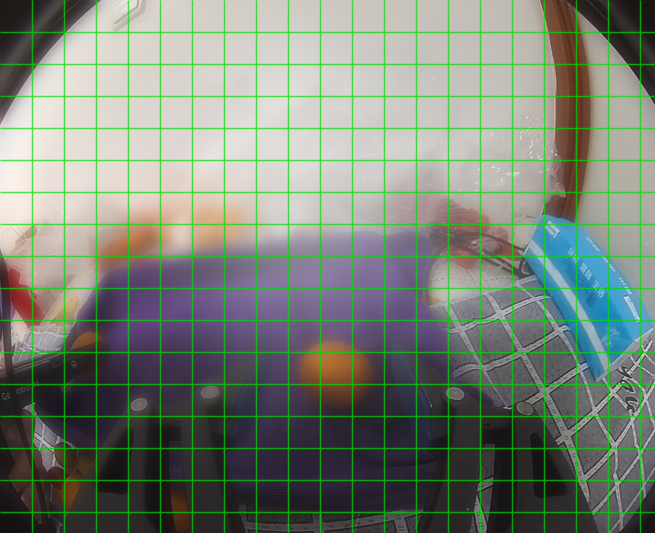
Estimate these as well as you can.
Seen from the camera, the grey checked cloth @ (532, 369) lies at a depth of 13.2 centimeters.
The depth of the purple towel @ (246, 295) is 22.3 centimeters.
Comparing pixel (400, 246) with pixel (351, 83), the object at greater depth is pixel (400, 246).
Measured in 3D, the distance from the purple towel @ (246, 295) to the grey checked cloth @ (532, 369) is 24.9 centimeters.
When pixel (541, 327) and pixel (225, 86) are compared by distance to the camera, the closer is pixel (541, 327).
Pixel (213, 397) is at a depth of 6.8 centimeters.
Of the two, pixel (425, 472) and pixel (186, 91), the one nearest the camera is pixel (425, 472).
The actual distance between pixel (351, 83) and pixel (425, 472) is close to 21.7 centimeters.
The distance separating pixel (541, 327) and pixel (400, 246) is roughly 15.7 centimeters.
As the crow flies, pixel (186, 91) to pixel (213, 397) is 43.4 centimeters.
